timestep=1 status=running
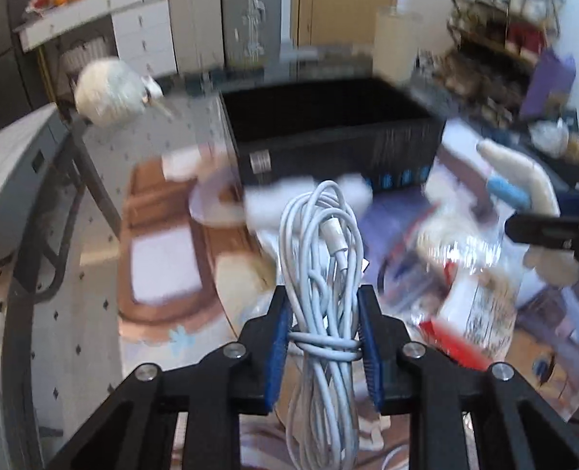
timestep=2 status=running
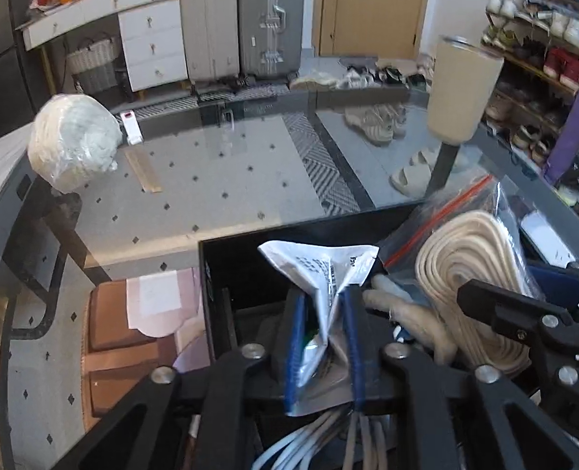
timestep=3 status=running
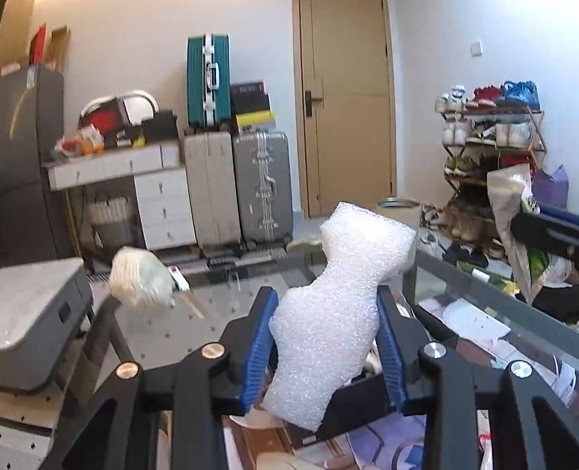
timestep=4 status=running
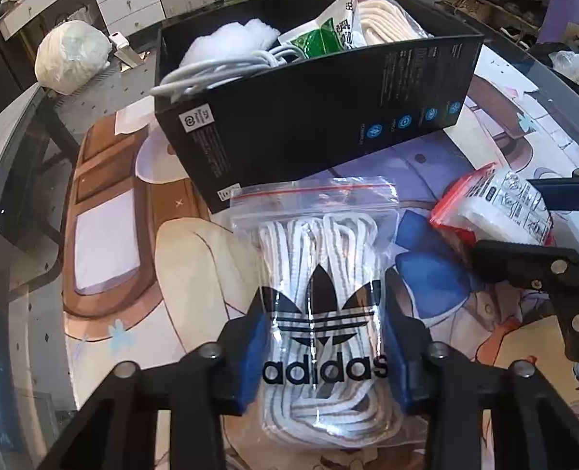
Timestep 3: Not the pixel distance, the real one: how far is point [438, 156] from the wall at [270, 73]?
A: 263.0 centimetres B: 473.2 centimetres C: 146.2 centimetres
C
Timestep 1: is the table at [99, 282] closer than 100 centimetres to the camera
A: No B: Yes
B
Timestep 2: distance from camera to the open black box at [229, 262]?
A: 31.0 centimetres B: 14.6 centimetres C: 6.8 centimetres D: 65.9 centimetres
B
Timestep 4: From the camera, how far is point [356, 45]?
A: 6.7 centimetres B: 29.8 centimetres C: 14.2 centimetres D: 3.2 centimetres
C
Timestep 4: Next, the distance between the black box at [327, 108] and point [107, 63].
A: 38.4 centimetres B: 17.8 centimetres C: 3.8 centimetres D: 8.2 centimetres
A
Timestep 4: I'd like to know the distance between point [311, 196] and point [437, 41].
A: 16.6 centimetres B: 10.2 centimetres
B
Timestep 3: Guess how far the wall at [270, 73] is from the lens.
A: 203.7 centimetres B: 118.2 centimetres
A
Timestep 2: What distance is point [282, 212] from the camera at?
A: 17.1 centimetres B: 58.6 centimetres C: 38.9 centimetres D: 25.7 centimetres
D
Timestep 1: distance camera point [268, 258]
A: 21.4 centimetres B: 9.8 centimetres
A
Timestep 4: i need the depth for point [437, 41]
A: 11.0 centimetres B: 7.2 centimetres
A
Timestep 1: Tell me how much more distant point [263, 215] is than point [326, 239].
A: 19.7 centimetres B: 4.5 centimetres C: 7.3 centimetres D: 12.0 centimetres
C
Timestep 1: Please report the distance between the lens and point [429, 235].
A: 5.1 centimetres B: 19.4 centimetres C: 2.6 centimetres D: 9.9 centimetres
B
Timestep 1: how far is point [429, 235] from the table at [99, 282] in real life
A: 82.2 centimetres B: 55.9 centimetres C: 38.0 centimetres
A
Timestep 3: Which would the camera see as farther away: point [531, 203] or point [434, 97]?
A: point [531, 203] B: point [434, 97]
B
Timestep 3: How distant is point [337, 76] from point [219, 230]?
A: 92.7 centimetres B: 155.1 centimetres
B
